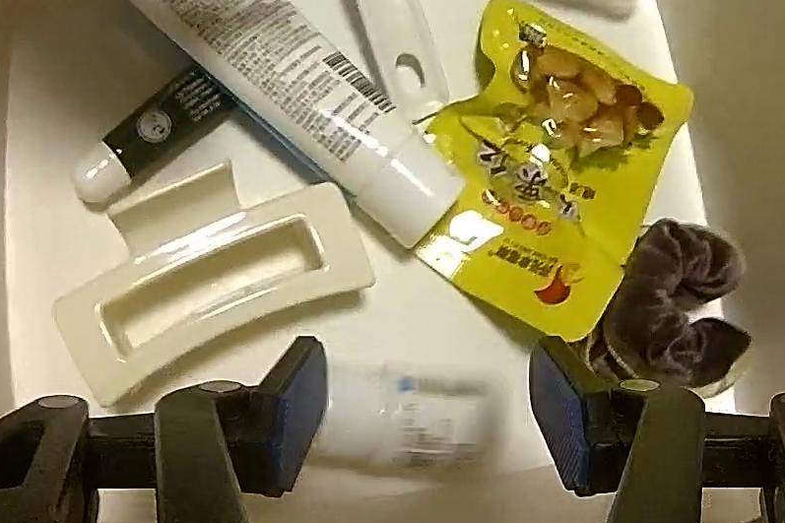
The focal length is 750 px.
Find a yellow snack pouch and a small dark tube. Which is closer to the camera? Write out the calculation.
Yellow snack pouch: pixel (557, 166), depth ≈ 21.2 cm
Small dark tube: pixel (154, 127), depth ≈ 19.1 cm
Depths: 19.1 < 21.2
Answer: small dark tube
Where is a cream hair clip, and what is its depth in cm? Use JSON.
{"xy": [213, 294], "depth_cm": 18.9}
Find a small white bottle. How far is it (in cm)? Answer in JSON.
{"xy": [420, 423], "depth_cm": 19.3}
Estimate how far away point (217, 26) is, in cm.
19.9
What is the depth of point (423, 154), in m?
0.201
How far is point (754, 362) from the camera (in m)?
0.204
